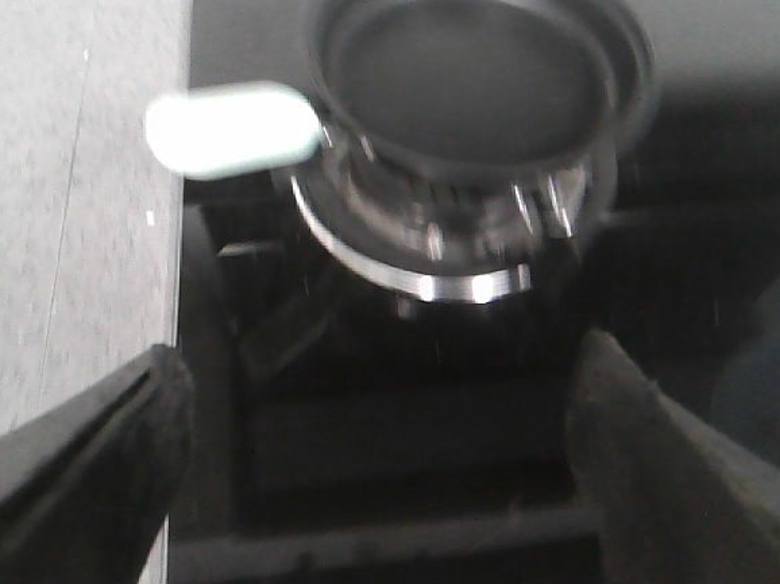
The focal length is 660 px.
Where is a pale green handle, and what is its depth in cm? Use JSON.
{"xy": [228, 131], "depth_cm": 23.7}
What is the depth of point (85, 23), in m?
0.427
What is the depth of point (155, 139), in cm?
22.6
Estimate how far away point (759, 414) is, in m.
0.312
